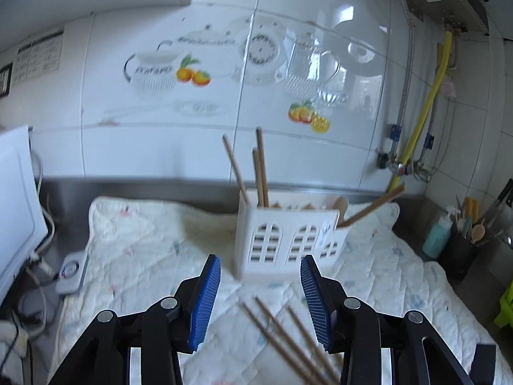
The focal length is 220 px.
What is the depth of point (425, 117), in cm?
42.5
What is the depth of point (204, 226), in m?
0.444
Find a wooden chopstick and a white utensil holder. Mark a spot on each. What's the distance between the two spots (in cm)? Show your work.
Wooden chopstick: pixel (307, 380), depth ≈ 20.8 cm
White utensil holder: pixel (273, 238), depth ≈ 32.6 cm
Offset in the image plane ≈ 17.3 cm
Depth offset = 32.6 - 20.8 = 11.8 cm
Total distance = √(offset in the image plane² + depth offset²) = √(17.3² + 11.8²) = 20.9 cm
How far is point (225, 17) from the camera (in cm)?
30.1
